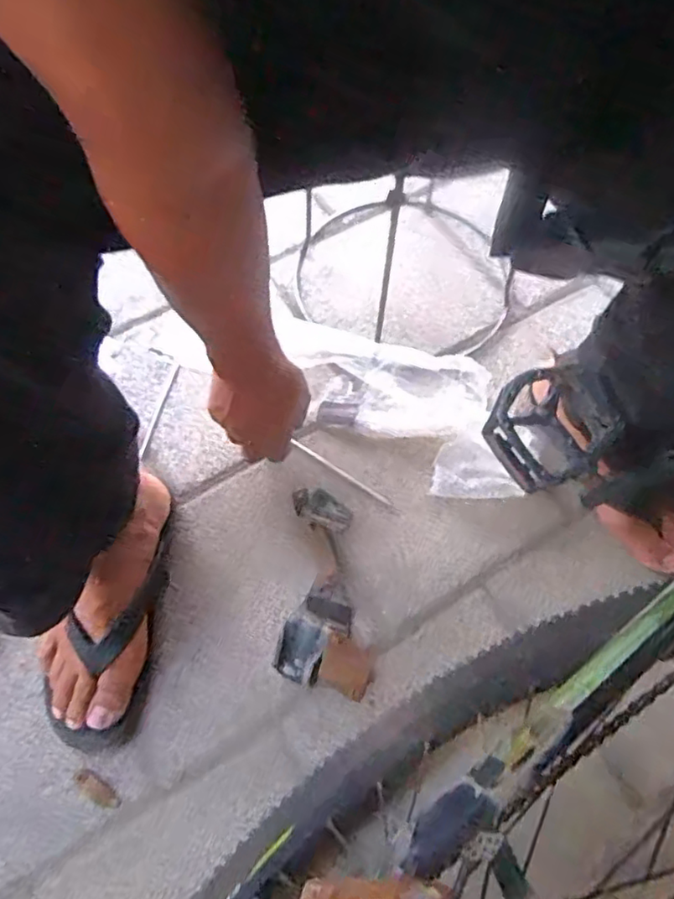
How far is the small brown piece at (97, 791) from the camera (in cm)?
56.3
